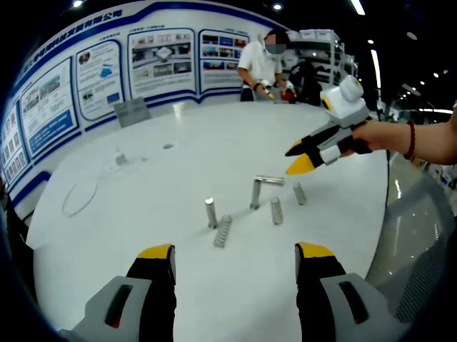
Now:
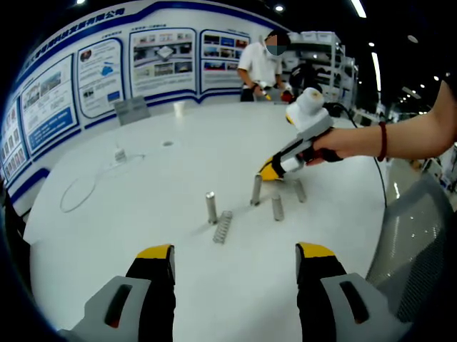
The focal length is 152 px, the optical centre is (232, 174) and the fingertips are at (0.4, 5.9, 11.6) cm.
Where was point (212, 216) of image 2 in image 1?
[212, 221]
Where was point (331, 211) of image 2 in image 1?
[331, 213]
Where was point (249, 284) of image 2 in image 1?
[248, 286]
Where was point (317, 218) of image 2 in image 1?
[316, 220]
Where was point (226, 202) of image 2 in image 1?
[225, 207]
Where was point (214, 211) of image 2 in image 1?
[214, 216]
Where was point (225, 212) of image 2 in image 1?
[225, 217]
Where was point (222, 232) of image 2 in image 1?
[222, 236]
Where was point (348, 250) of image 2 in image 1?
[348, 250]
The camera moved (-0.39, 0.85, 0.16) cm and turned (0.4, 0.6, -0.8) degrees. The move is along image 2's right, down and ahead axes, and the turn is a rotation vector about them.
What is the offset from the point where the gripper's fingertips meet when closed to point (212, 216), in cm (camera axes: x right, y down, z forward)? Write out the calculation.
Match in image 1: (212, 221)
Lens distortion: small
Without the rotation = (212, 221) rotated by (-0.4, -0.6, 0.8) degrees = (210, 222)
Disparity in y = 222 - 216 = 6 px, too small to triangulate
Depth: about 21.3 cm
Right of the camera: about -2.9 cm
Down from the camera: about 6.2 cm
From the fingertips = (right, down, depth) - fingertips = (-2.9, 6.2, 21.3) - (0.4, 5.9, 11.6) = (-3.3, 0.3, 9.7) cm
Between the fingers? no
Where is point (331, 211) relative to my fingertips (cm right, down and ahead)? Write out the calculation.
Match in image 1: (331, 213)
Lens distortion: too large to triangulate
Depth: about 23.6 cm
Right of the camera: about 18.7 cm
Down from the camera: about 7.1 cm
From the fingertips = (right, down, depth) - fingertips = (18.7, 7.1, 23.6) - (0.4, 5.9, 11.6) = (18.3, 1.2, 12.0) cm
Between the fingers? no
